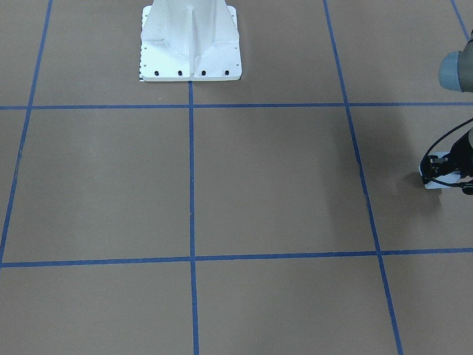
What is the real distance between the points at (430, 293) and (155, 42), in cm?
90.2
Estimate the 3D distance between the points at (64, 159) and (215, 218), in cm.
37.8
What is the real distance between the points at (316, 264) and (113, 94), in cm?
65.1
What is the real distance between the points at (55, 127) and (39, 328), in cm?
47.1
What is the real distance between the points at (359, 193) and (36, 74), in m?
0.854
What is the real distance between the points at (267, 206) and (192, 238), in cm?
18.4
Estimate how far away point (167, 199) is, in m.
0.888
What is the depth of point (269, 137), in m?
0.970
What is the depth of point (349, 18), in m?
1.152
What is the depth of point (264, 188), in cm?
91.3
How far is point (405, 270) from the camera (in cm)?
84.6
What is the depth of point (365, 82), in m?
1.062
